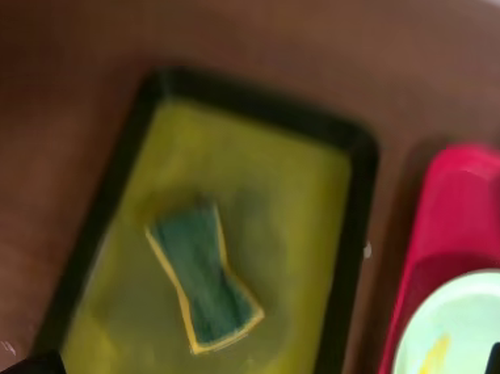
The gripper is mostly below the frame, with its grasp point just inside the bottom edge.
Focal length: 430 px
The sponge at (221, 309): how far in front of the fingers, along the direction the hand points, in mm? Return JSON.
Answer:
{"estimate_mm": 158}
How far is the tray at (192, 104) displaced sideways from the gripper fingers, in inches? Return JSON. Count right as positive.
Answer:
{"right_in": -2.9}
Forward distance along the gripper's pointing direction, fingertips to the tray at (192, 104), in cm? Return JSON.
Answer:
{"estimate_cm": 29.0}
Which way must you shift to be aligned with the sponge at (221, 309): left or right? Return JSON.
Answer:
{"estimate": "left"}
